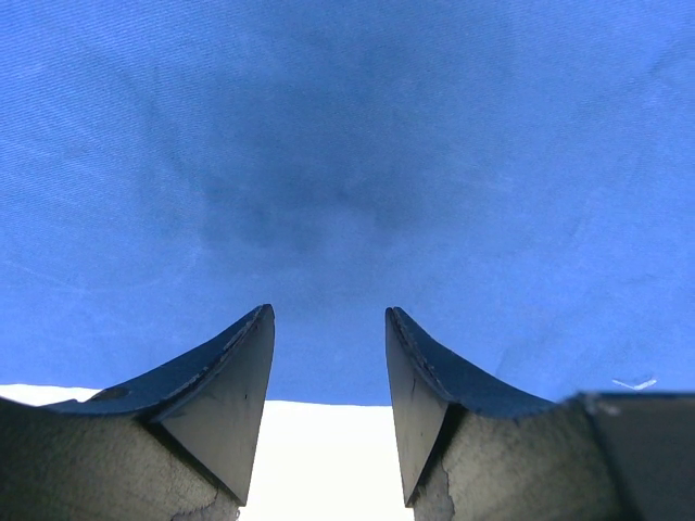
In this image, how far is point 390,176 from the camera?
5.89 inches

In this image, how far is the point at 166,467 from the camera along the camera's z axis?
6.3 centimetres

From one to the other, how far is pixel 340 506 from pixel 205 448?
0.318m

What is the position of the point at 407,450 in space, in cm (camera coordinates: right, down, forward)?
(1.5, 4.4, 10.0)

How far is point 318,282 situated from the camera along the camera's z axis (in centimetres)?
17.9

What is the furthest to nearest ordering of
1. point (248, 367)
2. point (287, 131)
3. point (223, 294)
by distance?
1. point (223, 294)
2. point (287, 131)
3. point (248, 367)

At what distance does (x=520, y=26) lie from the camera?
4.75 inches

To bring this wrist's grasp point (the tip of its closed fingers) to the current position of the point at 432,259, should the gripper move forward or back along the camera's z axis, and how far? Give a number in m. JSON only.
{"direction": "forward", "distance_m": 0.026}

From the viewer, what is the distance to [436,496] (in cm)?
7.0

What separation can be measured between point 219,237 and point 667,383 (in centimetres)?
20.7

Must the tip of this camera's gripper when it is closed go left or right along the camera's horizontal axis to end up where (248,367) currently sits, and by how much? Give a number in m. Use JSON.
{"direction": "left", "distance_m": 0.020}

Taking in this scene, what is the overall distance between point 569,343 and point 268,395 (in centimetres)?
15.2

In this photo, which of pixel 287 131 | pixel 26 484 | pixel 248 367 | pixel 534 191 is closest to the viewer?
pixel 26 484

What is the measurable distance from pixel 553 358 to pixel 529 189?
0.300 ft

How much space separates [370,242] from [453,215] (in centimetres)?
3.3

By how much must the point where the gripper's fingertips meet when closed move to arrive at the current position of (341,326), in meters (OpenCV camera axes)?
(0.003, 0.011, 0.048)

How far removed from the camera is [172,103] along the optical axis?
128 millimetres

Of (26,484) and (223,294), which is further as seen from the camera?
(223,294)

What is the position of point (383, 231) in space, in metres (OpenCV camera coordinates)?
(0.015, -0.013, 0.165)

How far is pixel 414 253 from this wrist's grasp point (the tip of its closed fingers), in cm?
4.6

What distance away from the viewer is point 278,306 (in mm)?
186

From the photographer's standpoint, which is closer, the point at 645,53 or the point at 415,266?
the point at 645,53

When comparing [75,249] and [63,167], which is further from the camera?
[75,249]

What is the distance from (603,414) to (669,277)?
173 millimetres

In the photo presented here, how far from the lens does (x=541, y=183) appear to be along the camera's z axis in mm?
155

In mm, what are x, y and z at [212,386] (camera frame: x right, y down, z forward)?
(-26, 24, 83)

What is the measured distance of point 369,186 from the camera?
0.497 feet
